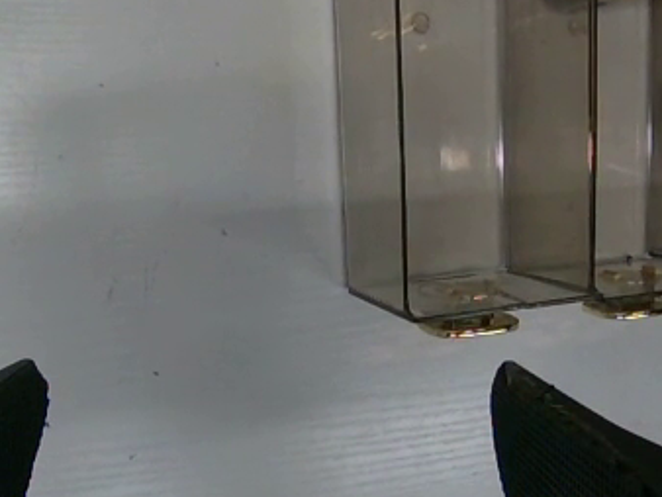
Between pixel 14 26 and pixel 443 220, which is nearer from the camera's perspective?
pixel 14 26

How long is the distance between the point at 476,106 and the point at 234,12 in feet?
0.37

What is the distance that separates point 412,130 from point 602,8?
10.8cm

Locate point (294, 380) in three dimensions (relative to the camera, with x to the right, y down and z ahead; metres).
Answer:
(-0.016, 0.056, 0.325)

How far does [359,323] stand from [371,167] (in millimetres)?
67

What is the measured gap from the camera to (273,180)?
0.31m

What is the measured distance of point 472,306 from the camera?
0.940 feet

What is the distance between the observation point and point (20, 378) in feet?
0.44

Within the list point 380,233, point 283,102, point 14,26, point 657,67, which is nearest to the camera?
point 14,26

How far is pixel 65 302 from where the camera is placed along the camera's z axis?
289 millimetres

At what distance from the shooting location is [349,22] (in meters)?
0.32

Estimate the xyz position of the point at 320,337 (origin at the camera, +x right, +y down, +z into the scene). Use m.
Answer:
(-0.005, 0.038, 0.327)

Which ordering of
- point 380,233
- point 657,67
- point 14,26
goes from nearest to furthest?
1. point 14,26
2. point 380,233
3. point 657,67

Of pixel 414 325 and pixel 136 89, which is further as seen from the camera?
pixel 414 325

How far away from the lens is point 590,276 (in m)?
0.31

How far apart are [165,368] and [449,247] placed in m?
0.13

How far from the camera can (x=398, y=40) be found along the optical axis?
0.32 m

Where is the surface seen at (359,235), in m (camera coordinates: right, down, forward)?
(0.012, -0.005, 0.328)

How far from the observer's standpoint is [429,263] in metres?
0.34

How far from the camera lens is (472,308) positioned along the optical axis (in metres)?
0.28

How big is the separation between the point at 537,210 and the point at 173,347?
17.3 centimetres

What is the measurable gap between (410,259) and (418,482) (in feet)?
0.34
